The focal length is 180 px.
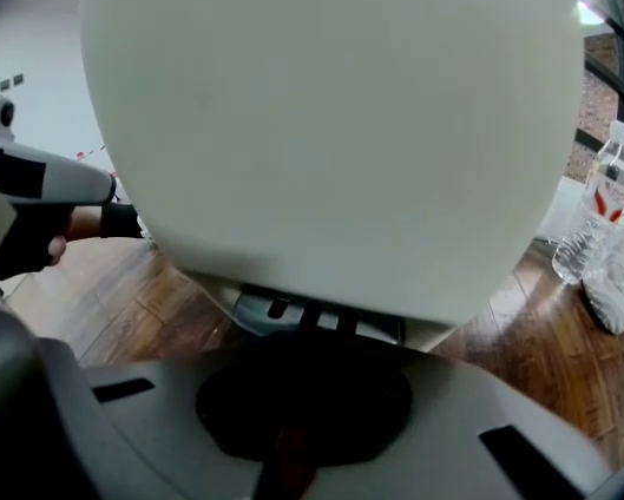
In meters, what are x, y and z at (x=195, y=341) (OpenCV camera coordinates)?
(-0.115, 0.092, 0.147)

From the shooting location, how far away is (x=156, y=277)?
228 millimetres

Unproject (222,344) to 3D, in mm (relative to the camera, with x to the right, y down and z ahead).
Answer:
(-83, 90, 146)

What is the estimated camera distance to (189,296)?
0.195m

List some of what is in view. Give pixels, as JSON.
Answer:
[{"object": "water bottle", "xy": [602, 204]}, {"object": "bin", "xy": [330, 110]}, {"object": "grey foot pedal", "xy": [307, 316]}]

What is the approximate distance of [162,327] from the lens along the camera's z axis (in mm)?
159

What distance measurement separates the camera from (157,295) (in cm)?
19.9

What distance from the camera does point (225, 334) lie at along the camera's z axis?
6.09 inches

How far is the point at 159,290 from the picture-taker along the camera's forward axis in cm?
20.5

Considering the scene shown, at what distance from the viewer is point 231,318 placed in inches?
6.66

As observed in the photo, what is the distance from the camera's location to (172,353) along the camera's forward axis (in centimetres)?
13.5
